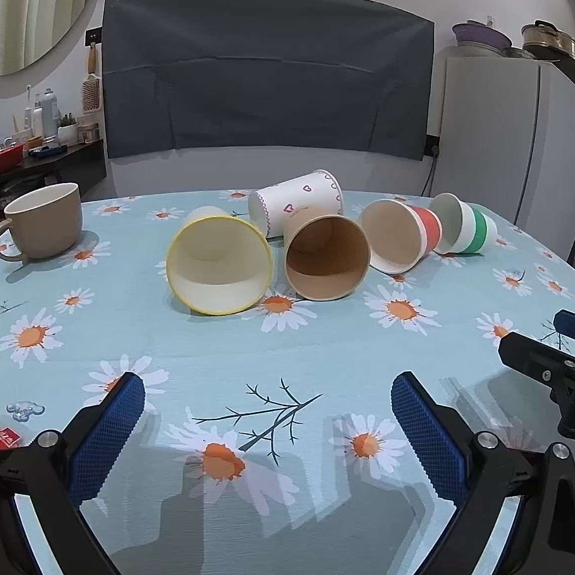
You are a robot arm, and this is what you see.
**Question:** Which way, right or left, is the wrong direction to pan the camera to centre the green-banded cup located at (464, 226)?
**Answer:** Left

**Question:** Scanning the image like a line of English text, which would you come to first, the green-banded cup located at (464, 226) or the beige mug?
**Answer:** The beige mug

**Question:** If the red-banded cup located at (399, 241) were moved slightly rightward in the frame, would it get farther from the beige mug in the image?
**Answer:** Yes

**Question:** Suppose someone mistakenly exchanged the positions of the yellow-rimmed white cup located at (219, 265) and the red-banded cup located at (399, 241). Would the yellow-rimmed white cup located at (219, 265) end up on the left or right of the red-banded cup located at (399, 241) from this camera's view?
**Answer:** Right

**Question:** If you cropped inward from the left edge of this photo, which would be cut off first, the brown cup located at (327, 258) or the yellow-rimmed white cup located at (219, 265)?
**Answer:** The yellow-rimmed white cup

